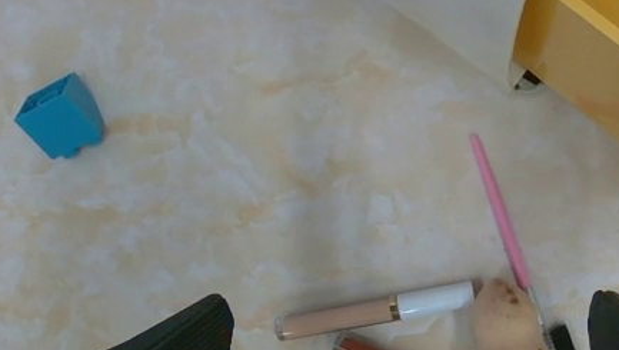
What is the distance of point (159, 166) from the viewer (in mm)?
369

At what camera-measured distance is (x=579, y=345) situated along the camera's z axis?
292 millimetres

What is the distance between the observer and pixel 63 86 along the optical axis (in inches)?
14.98

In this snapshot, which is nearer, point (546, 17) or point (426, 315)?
point (546, 17)

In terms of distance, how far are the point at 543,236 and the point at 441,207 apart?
0.184ft

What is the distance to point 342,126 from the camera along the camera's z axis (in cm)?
34.5

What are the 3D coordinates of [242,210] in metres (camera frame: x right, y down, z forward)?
(-0.036, 0.020, 0.351)

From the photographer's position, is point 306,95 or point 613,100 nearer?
point 613,100

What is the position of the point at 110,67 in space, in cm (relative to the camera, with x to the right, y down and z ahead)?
(-11.3, -6.1, 38.7)

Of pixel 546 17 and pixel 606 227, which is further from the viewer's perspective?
pixel 606 227

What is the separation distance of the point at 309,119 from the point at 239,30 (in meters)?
0.07

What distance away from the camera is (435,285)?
0.32 m

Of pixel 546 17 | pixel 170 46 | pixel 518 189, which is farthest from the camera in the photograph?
pixel 170 46

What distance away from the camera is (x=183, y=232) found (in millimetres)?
358

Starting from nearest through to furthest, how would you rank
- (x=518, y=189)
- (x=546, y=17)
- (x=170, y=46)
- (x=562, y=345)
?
(x=546, y=17) → (x=562, y=345) → (x=518, y=189) → (x=170, y=46)

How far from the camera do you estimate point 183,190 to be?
1.189 ft

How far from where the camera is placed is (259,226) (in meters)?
0.35

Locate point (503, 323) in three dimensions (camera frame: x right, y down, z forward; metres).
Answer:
(0.091, 0.069, 0.275)

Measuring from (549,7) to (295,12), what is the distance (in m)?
0.22

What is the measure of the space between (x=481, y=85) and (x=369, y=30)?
0.07 metres

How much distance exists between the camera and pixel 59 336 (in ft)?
1.20
